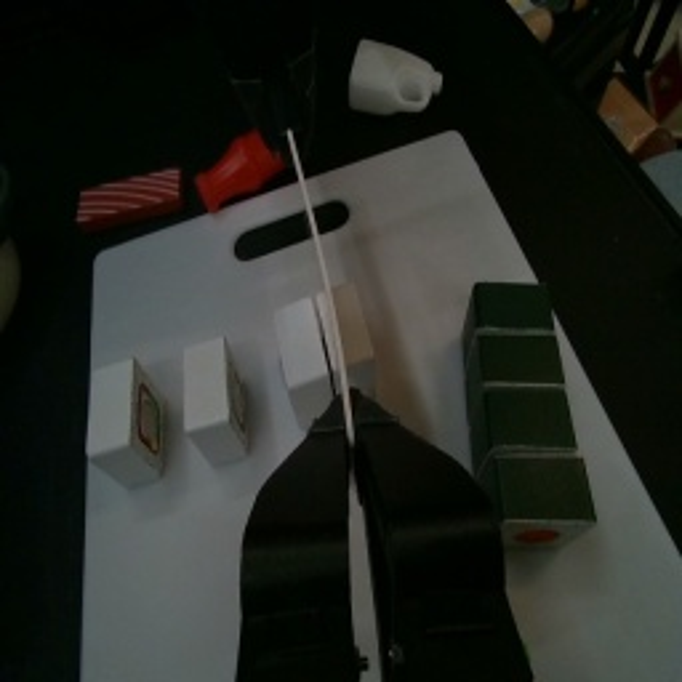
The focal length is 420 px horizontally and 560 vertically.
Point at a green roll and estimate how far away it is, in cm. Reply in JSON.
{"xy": [520, 403], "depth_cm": 18.0}
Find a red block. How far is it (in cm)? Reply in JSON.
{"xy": [238, 174], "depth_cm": 28.3}
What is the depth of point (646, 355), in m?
0.224
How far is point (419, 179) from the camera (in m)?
0.289
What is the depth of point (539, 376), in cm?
18.4
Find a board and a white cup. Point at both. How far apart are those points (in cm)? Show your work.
Board: pixel (467, 217), depth ≈ 27.2 cm
White cup: pixel (395, 78), depth ≈ 30.3 cm
Offset in the image plane ≈ 9.3 cm
Depth offset = 30.3 − 27.2 = 3.1 cm
Straight-line distance = √(offset in the image plane² + depth offset²) = √(9.3² + 3.1²) = 9.8 cm
